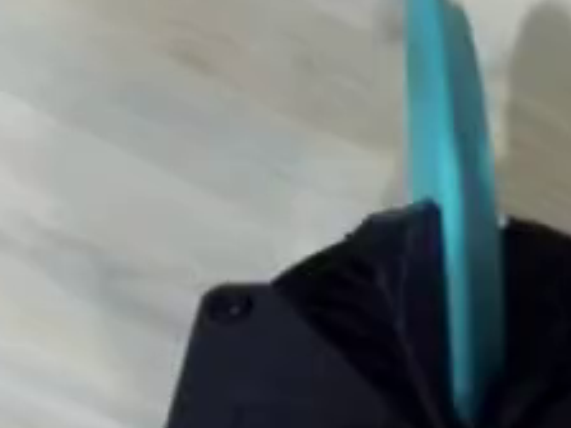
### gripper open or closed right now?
Closed on an object.

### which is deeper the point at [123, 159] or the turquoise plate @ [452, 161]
the point at [123, 159]

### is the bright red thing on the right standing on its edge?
It's on edge, but turquoise, not red.

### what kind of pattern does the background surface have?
It has soft, streaky grain like pale wood.

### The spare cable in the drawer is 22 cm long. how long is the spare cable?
The spare cable is 22 cm long.

